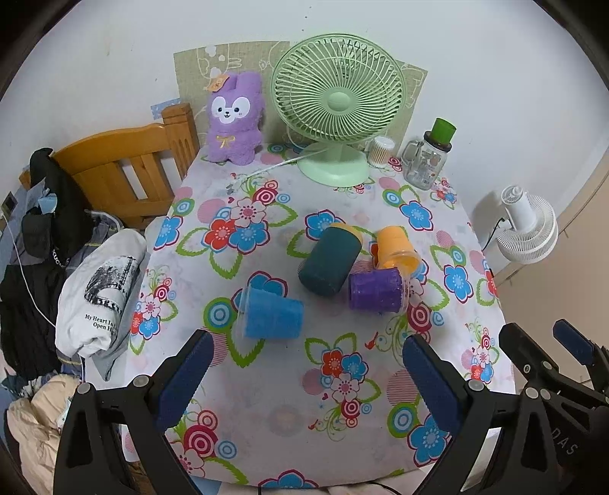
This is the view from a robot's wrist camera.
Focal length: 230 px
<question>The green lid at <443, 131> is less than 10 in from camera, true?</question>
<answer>no</answer>
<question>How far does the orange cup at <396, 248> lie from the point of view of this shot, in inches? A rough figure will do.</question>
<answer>Somewhere near 13 in.</answer>
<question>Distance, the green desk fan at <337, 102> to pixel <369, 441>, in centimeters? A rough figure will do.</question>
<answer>Roughly 50 cm.</answer>
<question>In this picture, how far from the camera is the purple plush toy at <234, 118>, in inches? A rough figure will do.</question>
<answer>It's roughly 16 in from the lens.</answer>
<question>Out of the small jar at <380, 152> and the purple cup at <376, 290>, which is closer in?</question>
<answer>I'd say the purple cup.</answer>
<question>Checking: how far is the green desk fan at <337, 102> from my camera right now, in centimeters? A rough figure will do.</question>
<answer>Roughly 29 cm from the viewpoint.</answer>
